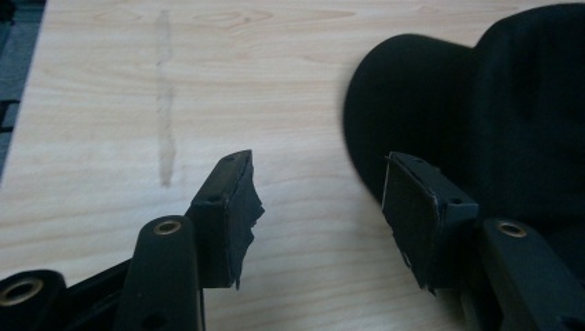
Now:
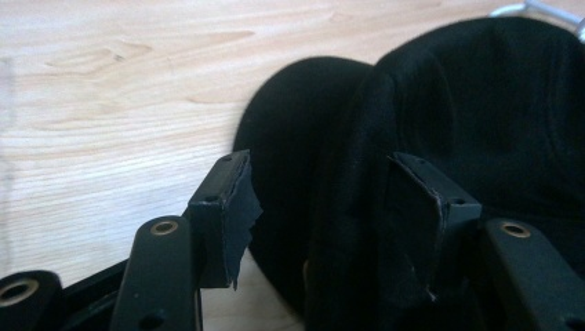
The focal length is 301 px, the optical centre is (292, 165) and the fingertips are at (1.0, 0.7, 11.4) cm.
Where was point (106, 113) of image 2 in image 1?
[240, 59]
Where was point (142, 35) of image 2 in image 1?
[266, 4]
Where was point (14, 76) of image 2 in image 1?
[170, 24]
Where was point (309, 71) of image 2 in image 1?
[407, 45]
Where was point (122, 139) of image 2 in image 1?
[253, 80]
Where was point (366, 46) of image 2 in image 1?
[451, 34]
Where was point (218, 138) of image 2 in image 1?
[330, 89]
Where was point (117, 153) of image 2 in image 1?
[250, 89]
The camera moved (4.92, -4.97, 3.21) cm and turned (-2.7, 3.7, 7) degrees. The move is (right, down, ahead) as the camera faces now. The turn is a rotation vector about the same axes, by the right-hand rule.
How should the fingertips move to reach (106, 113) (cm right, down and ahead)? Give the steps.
In image 1: (240, 59)
Lens distortion: small
With the camera's turn undone = (240, 59) rotated by (2.7, -3.7, -7) degrees = (205, 50)
Disparity in x = 205 - 106 = 99 px
Pixels from centre = 205 - 292 = -87 px
Depth = (focal length * move right - pixels from centre * move ahead) / disparity = (301 * 4.92 - (-87) * 3.21) / 99 = (1480.92 - (-279.27)) / 99 = 1760.19 / 99 = 17.8 cm
Right of the camera = (x - centre x) * depth / focal length = (106 - 292) * 17.8 / 301 = -11.0 cm
Down from the camera = (y - centre y) * depth / focal length = (113 - 165) * 17.8 / 301 = -3.1 cm
From the fingertips = (right, down, depth) - fingertips = (-11.0, -3.1, 17.8) - (1.0, 0.7, 11.4) = (-12.0, -3.8, 6.4) cm
Between the fingers? no
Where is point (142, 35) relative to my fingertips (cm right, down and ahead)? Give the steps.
In image 1: (266, 4)
Lens distortion: small
With the camera's turn undone = (266, 4) rotated by (2.7, -3.7, -7) degrees = (224, -11)
Disparity in x = 224 - 142 = 82 px
Pixels from centre = 224 - 292 = -68 px
Depth = (focal length * move right - pixels from centre * move ahead) / disparity = (301 * 4.92 - (-68) * 3.21) / 82 = (1480.92 - (-218.28)) / 82 = 1699.2 / 82 = 20.7 cm
Right of the camera ≈ -10.4 cm
Down from the camera ≈ -9.1 cm
From the fingertips = (right, down, depth) - fingertips = (-10.4, -9.1, 20.7) - (1.0, 0.7, 11.4) = (-11.4, -9.8, 9.3) cm
Between the fingers? no
